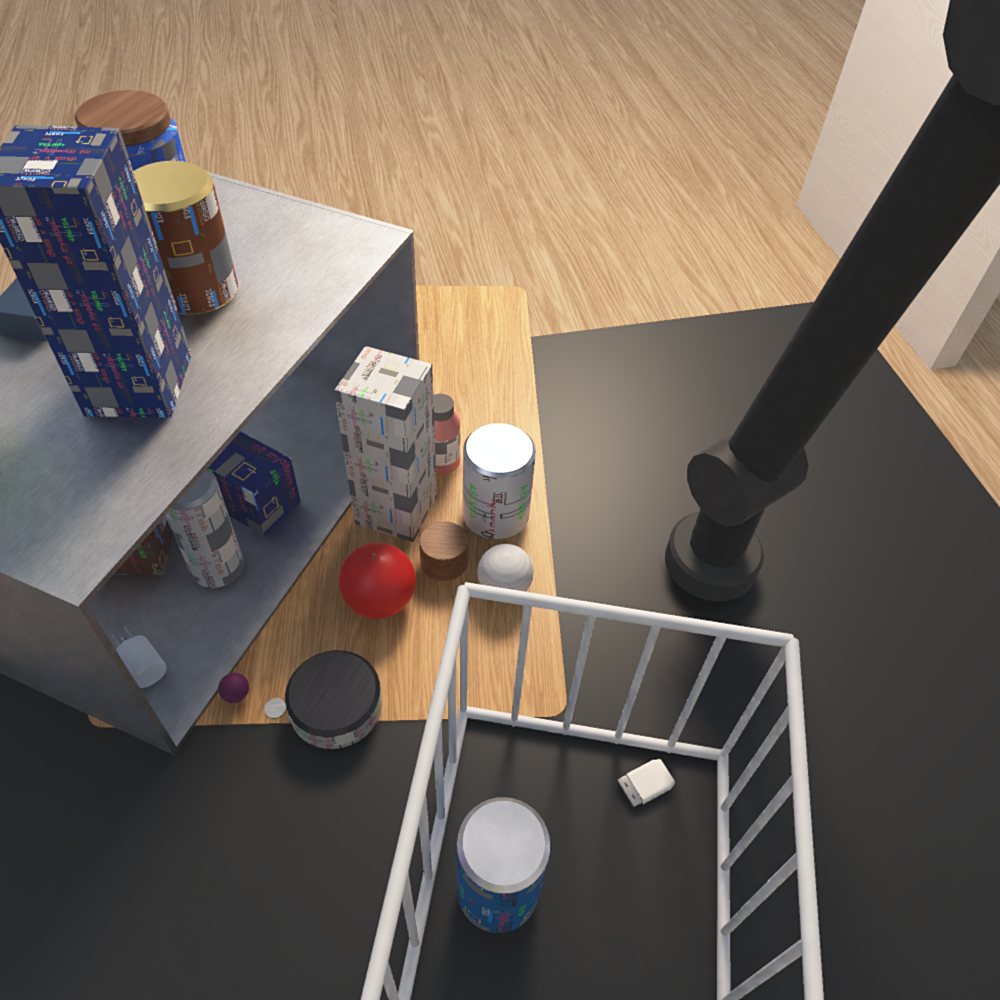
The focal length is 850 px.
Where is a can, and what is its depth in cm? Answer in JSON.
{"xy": [206, 534], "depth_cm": 79.0}
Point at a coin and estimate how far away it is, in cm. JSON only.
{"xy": [275, 708], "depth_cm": 78.2}
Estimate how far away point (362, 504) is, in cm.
88.9
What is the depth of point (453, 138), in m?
3.189
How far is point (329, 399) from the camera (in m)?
1.036
